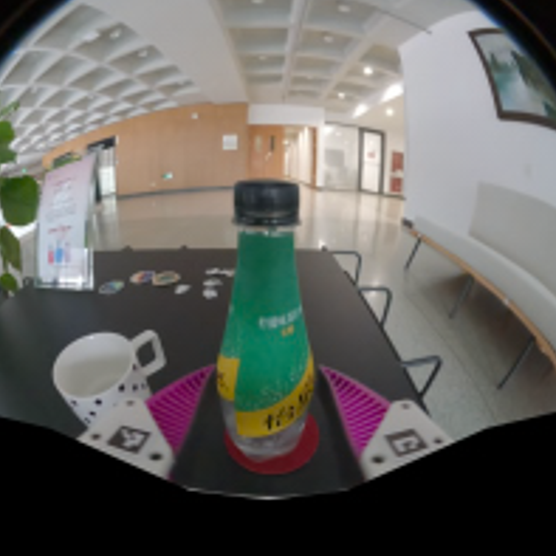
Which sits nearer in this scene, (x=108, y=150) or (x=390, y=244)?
(x=390, y=244)

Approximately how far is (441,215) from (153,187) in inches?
307.36

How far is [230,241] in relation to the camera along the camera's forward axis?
8.371 ft

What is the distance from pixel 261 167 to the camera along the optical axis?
7.20m

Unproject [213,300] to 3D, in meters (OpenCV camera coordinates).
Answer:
(-0.116, 0.040, 0.431)

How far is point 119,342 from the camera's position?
0.20 m

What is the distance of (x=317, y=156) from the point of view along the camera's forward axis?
7150 millimetres

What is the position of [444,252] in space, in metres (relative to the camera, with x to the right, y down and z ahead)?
(0.973, -0.145, 1.192)

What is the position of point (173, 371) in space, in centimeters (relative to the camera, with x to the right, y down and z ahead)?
(-12.7, 11.5, 26.8)

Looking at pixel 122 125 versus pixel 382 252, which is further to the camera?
pixel 122 125

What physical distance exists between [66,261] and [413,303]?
4.871 ft

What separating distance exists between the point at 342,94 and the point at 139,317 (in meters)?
7.32

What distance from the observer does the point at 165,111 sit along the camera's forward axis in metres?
5.86

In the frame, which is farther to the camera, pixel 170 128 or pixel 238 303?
pixel 170 128

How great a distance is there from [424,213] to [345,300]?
289.1 cm

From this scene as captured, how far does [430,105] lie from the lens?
6.242ft

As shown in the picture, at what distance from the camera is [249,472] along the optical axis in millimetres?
162

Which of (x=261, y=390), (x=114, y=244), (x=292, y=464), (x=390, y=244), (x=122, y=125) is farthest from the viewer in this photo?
(x=122, y=125)

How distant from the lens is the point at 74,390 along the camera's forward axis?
15.6 cm

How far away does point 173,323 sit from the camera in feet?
1.18

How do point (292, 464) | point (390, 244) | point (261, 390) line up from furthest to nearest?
1. point (390, 244)
2. point (292, 464)
3. point (261, 390)

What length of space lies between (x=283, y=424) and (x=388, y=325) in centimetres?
101.9

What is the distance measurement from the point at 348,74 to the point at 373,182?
4417 millimetres
